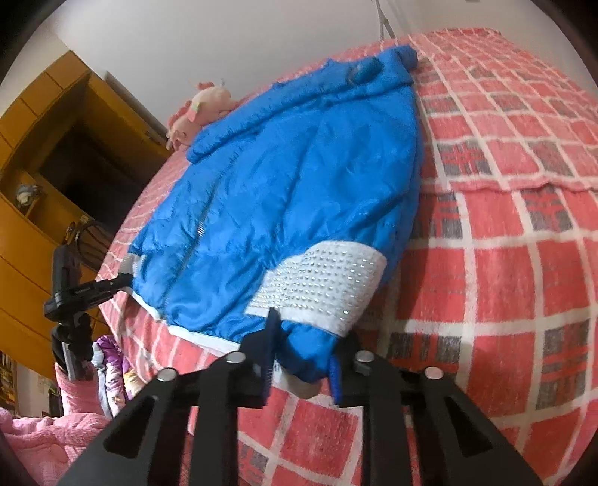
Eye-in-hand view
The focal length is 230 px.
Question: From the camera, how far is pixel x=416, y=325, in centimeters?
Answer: Depth: 11.2 cm.

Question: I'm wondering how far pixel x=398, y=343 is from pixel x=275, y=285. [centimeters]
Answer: ~8.6 cm

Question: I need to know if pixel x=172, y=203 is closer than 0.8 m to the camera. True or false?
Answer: True.

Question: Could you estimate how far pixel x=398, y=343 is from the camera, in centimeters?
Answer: I'd say 11.2 cm.

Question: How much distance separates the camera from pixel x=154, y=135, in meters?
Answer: I'd say 1.486 m.

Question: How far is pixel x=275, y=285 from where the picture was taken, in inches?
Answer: About 5.9 in from the camera.

